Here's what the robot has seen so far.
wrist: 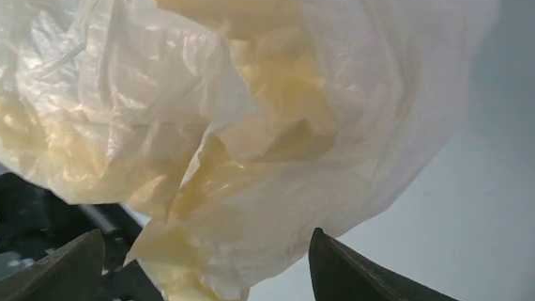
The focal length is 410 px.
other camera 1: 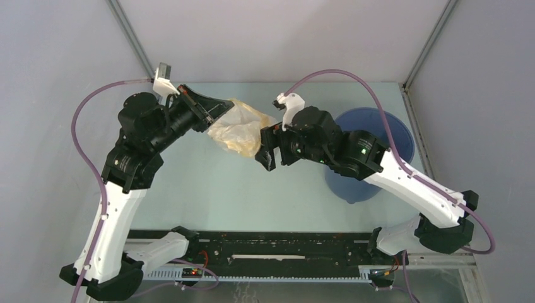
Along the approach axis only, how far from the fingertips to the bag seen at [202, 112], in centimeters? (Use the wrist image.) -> Around 2.9 cm to go.
